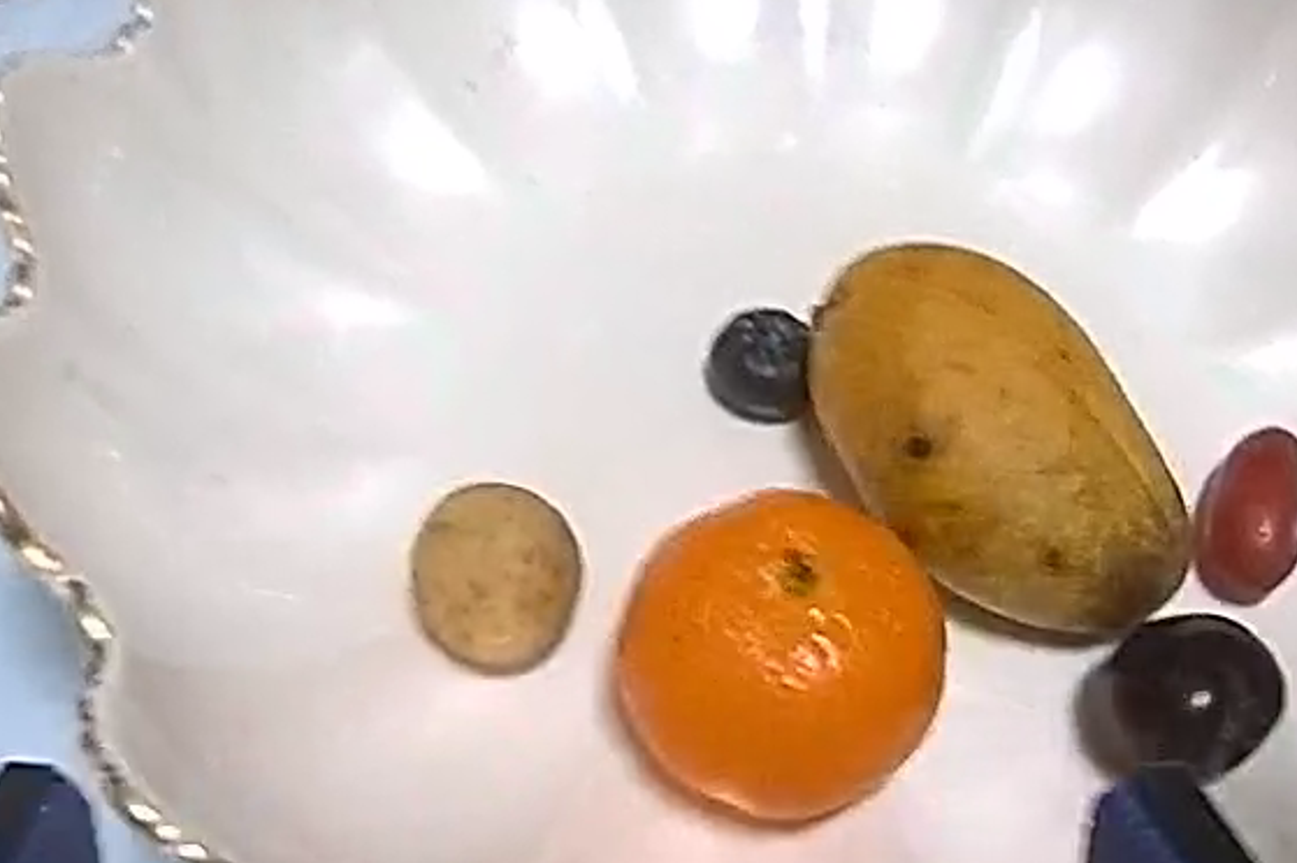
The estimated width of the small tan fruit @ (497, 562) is 25 mm.
